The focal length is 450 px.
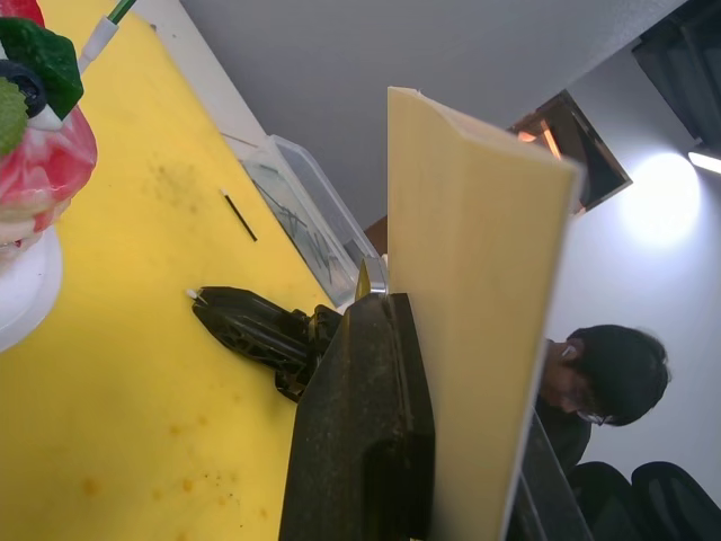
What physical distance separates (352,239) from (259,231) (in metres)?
0.167

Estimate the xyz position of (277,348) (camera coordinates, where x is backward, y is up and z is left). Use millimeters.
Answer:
(-251, -43, 48)

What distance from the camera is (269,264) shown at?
1.124ft

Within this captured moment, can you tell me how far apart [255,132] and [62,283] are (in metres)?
0.441

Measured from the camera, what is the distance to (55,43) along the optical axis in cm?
11.5

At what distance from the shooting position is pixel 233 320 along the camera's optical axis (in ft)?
0.782

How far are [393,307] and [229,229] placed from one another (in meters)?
0.264

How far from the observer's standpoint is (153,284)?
21.9cm

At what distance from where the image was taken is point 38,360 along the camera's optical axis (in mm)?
150

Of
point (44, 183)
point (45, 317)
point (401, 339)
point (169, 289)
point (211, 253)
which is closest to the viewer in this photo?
point (401, 339)

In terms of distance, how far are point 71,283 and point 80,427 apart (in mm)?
60

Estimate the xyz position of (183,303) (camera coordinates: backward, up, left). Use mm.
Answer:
(-229, -16, 93)

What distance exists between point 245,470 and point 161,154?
20.4cm

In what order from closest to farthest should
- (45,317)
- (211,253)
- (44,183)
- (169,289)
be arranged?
(44,183)
(45,317)
(169,289)
(211,253)

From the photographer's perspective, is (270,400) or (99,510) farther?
(270,400)

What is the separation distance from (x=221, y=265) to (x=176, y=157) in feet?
0.292

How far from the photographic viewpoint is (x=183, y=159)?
1.024 feet

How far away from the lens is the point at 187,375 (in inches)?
8.10

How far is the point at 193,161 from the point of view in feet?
1.060

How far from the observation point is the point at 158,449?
0.171 m

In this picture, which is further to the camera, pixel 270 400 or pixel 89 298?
pixel 270 400

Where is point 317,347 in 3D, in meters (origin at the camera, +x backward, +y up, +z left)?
(-0.265, -0.045, 0.027)

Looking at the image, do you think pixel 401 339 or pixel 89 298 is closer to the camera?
pixel 401 339
